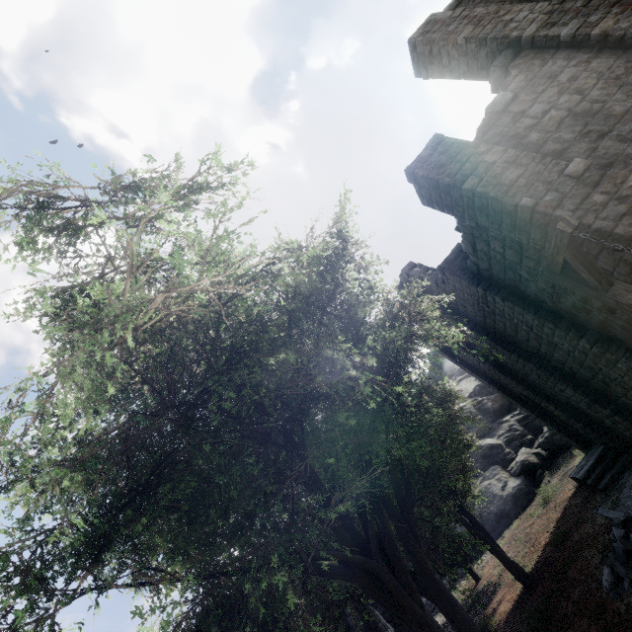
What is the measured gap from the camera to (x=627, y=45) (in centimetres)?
718

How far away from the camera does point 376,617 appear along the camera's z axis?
1416cm

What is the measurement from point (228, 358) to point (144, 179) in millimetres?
2403

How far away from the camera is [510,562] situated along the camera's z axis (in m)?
13.9

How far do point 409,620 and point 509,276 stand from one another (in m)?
9.17

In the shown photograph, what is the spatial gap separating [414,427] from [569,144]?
7.34 metres

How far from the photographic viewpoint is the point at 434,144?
27.4 ft

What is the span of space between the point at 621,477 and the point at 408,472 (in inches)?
488

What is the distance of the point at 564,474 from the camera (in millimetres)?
22016

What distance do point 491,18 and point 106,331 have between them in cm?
1330

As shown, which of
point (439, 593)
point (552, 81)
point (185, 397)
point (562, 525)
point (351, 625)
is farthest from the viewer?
point (562, 525)

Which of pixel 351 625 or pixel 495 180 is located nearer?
pixel 495 180

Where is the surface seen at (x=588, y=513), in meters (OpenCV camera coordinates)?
(12.24, 8.86, 14.22)

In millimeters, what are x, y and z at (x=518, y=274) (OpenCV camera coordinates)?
(6121, -1266, 9531)

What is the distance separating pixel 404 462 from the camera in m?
8.30

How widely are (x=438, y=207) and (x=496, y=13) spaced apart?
6236 millimetres

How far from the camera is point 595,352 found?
30.7 feet

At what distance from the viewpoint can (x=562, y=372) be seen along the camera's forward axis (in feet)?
43.4

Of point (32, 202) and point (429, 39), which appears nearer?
point (32, 202)

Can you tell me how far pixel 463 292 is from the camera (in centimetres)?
1259

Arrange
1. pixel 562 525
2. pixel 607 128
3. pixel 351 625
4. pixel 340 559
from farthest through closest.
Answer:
pixel 562 525 > pixel 351 625 > pixel 607 128 > pixel 340 559

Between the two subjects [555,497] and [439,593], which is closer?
[439,593]

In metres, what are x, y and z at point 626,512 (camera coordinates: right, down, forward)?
(11.15, 7.04, 11.34)
